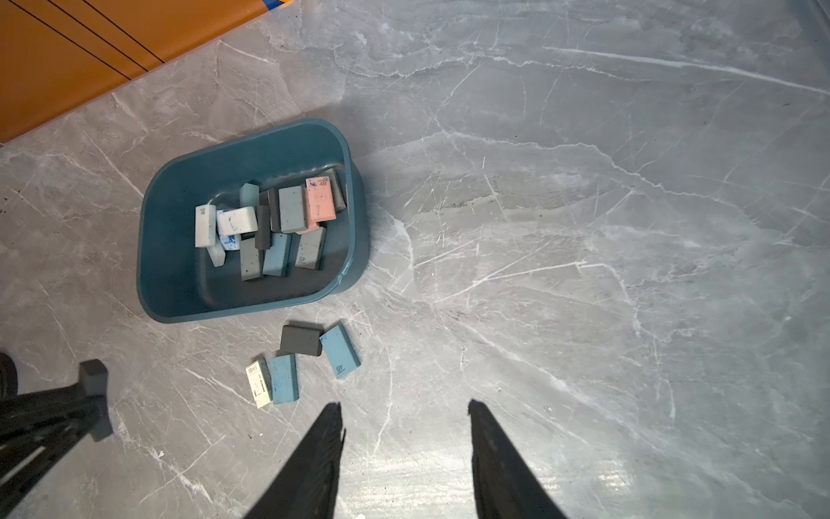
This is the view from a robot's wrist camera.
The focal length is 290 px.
Seen from the wrist camera, the cream eraser at pixel (x=234, y=222) is offset from the fingertips by 18.8 cm left.
In this image, the depth of the dark teal plastic storage box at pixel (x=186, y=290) is roughly 33.5 cm.
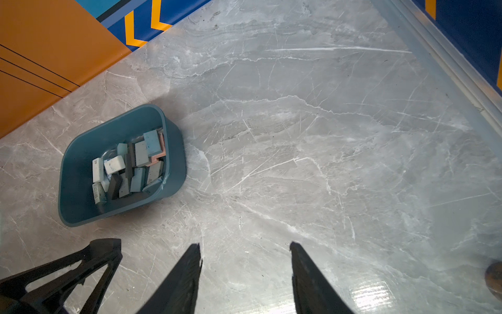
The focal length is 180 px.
Seen from the wrist camera, the blue-grey eraser at pixel (x=154, y=148) is offset from the fingertips by 17.0 cm left.
In this image, the depth of the blue-grey eraser at pixel (x=154, y=148) is roughly 32.4 cm.
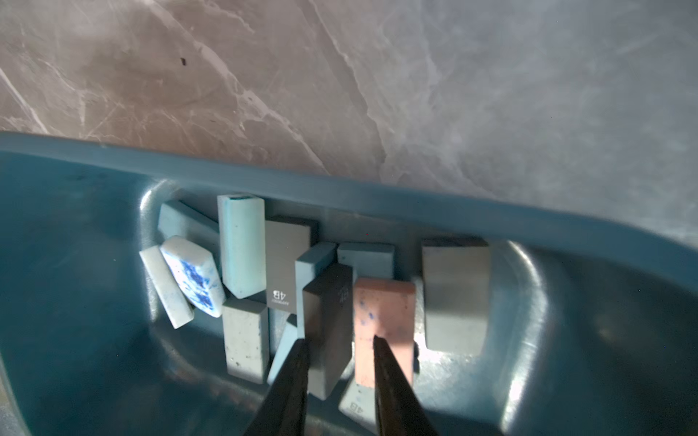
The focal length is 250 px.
Seen from the wrist camera, the blue-stained white eraser at pixel (x=190, y=259) is offset from the fingertips by 7.1 cm left.
In this image, the depth of the blue-stained white eraser at pixel (x=190, y=259) is roughly 11.4 cm.
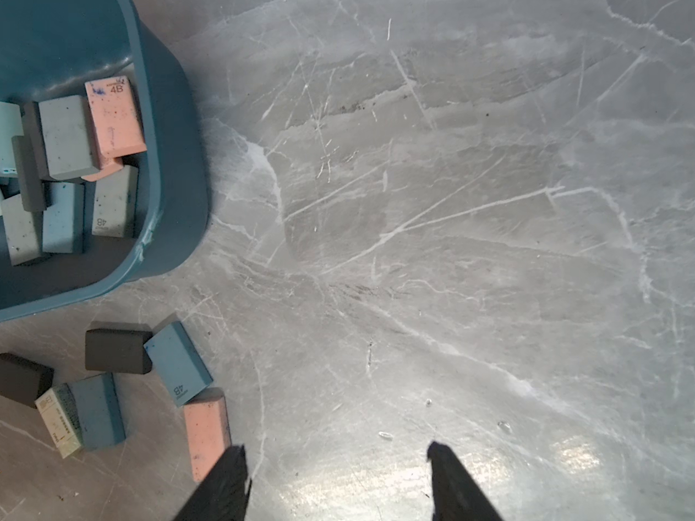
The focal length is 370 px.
Seen from the wrist camera, the grey-blue eraser at pixel (x=179, y=365) is offset from the fingertips by 10.1 cm left.
In this image, the depth of the pink eraser at pixel (x=120, y=141) is roughly 22.5 cm.
